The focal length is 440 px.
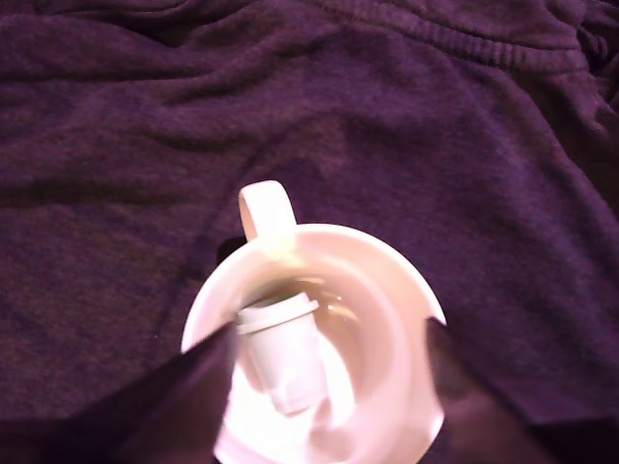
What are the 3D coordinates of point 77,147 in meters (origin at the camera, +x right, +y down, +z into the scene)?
(-0.104, -0.038, 0.201)

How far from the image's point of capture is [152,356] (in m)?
0.20

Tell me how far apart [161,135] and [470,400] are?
0.17 metres

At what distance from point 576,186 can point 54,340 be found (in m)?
0.26

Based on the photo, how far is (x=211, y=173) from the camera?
0.22m

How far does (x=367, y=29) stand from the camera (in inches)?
8.93

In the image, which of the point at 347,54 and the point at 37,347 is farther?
the point at 347,54

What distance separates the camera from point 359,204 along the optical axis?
0.22 m

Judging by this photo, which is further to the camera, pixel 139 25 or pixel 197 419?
pixel 139 25

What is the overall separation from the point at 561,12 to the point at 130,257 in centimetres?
24.3

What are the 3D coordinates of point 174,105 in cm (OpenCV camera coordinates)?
(-6.4, -6.0, 21.4)

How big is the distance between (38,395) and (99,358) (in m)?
0.03

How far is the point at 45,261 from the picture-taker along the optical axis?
0.21 metres

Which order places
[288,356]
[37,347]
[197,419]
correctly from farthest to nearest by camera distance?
[37,347] → [288,356] → [197,419]

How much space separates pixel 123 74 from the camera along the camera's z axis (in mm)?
225

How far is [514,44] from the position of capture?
0.23 meters

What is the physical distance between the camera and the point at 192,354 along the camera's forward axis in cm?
10.6

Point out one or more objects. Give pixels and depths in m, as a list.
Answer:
- small white plastic capsule (282, 352): 0.138 m
